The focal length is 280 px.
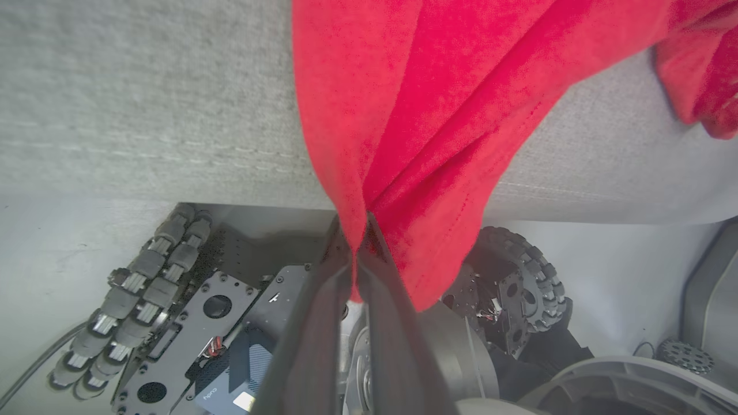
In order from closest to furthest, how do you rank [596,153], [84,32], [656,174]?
[84,32] → [596,153] → [656,174]

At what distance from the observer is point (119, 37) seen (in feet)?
0.204

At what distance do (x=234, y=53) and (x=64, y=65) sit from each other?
0.038 meters

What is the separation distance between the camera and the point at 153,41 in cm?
6.5

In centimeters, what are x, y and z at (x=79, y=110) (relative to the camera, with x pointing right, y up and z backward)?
(-7.2, 2.2, -6.7)

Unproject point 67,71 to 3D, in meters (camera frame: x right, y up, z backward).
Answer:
(-0.070, 0.030, -0.062)

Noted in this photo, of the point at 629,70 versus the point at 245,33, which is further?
the point at 629,70

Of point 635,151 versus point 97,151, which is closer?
point 97,151

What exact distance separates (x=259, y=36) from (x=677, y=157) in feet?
0.858

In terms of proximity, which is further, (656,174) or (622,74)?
(656,174)

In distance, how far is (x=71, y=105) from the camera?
2.60 inches

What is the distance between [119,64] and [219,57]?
2.2 centimetres

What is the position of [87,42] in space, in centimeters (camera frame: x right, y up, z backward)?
(-6.3, 3.5, -6.1)

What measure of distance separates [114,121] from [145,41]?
0.90 inches

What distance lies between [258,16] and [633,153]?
0.674 feet

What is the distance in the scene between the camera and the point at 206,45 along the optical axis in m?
0.070

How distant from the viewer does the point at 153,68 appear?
68 mm

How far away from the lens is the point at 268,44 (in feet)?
0.246

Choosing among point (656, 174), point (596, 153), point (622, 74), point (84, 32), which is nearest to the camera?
point (84, 32)

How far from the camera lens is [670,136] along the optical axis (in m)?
0.164

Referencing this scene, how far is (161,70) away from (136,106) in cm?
1.2

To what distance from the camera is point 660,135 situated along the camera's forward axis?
160 millimetres

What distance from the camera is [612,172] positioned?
16.7 cm
